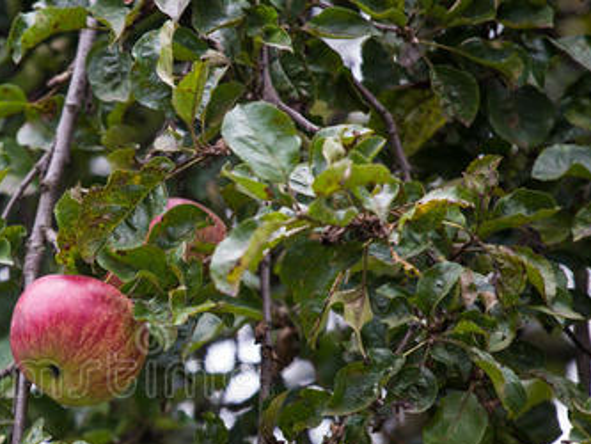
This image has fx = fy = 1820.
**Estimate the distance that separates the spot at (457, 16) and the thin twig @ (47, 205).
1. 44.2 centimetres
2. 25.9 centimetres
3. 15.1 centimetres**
2. 25.9 centimetres

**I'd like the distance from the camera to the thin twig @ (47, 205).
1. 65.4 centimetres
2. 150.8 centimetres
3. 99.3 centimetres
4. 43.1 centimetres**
3. 99.3 centimetres

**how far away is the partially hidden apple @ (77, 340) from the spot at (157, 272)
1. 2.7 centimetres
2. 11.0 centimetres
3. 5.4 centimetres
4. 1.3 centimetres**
3. 5.4 centimetres

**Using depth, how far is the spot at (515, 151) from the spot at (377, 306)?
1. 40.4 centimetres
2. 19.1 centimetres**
2. 19.1 centimetres

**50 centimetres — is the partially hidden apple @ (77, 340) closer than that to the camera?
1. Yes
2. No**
2. No

